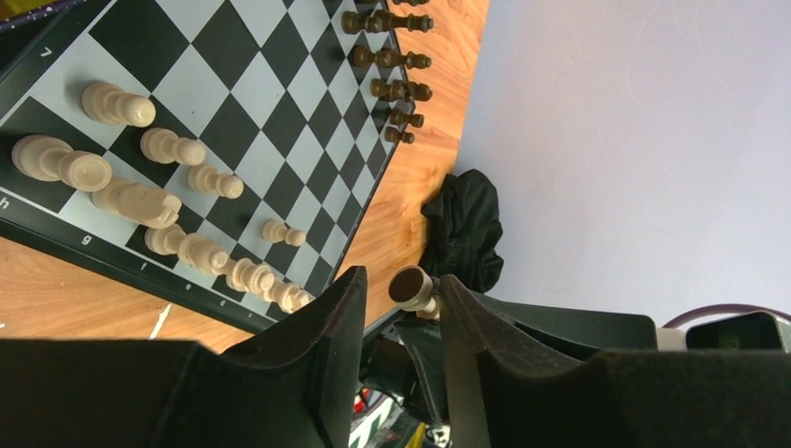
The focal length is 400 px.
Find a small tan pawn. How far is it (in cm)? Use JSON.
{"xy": [114, 106], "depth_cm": 15.2}
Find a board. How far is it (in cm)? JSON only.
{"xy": [242, 70], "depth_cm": 22.0}
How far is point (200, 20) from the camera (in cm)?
18.9
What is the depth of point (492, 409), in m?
0.062
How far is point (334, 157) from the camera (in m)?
0.326
